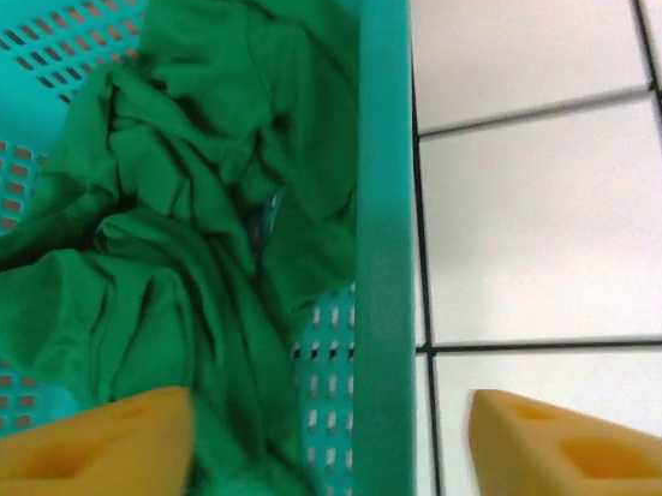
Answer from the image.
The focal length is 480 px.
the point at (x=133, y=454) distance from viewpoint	6.8 centimetres
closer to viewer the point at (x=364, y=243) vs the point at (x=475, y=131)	the point at (x=364, y=243)
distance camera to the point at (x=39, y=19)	21.4 centimetres
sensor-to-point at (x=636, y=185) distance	18.5 centimetres
